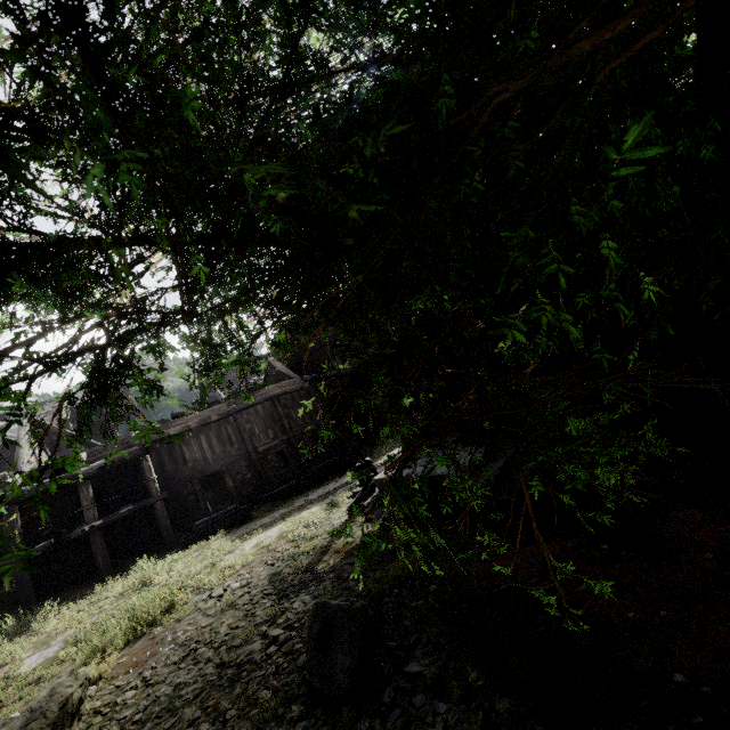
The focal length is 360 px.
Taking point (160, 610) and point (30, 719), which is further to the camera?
point (160, 610)

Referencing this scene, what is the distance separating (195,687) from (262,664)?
113 centimetres

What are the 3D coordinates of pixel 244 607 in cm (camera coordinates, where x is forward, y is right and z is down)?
(796, -263, 529)

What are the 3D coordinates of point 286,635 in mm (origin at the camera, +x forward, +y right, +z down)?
(6281, -1345, 4662)

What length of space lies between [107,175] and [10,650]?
45.9 feet

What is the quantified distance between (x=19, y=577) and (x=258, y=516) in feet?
27.4

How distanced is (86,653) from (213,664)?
386 cm

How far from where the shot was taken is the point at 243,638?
22.2 feet

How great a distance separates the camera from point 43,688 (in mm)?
7410

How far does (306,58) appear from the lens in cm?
126

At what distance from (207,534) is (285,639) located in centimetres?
1074

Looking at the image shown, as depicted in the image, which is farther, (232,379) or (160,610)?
(232,379)

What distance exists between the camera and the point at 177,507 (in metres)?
18.1

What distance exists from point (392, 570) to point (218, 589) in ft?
17.5

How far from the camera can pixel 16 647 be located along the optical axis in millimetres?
9539

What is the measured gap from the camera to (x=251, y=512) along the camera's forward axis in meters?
16.4

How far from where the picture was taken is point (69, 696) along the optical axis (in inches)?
212

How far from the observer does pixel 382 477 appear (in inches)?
436

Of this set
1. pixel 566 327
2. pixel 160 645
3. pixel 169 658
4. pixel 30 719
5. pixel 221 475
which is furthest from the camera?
pixel 221 475

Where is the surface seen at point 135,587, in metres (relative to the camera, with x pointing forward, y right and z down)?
(11.41, -7.19, 6.97)

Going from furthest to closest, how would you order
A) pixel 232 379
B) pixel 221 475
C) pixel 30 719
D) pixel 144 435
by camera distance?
pixel 232 379, pixel 221 475, pixel 30 719, pixel 144 435

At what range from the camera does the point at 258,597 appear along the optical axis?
8227 millimetres

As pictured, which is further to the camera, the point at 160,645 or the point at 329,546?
the point at 329,546
